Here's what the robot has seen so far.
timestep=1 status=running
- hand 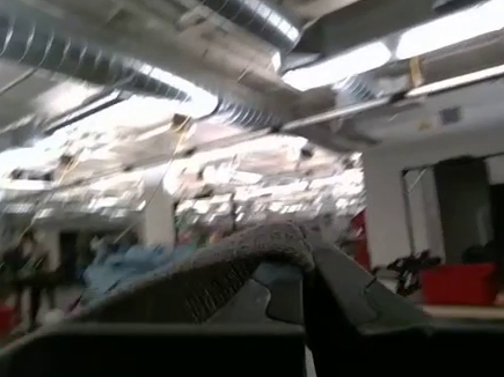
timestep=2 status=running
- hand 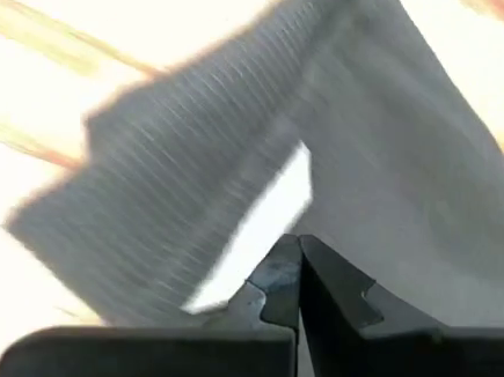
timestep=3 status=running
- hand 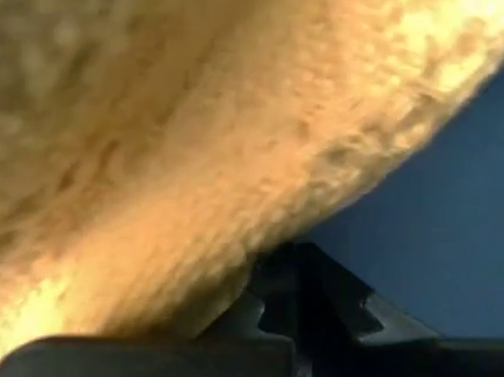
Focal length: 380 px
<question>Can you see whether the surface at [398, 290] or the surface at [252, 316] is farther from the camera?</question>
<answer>the surface at [398, 290]</answer>
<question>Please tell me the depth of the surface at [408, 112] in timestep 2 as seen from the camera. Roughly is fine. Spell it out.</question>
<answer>eighteen centimetres</answer>
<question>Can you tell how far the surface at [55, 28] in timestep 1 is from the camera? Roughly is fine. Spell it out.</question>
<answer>two hundred sixty-nine centimetres</answer>
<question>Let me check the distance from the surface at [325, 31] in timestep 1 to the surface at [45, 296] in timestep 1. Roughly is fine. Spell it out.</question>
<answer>five hundred seventeen centimetres</answer>
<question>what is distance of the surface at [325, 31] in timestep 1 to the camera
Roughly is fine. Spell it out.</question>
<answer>two hundred eighty-four centimetres</answer>
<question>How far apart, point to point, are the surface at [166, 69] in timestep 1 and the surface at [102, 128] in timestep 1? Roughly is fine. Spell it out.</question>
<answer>two hundred twenty-two centimetres</answer>
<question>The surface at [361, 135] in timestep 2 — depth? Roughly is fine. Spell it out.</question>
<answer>seventeen centimetres</answer>
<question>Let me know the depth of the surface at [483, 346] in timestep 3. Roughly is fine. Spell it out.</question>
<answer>three centimetres</answer>
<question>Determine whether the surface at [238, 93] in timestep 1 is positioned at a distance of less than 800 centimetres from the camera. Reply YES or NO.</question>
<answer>YES</answer>
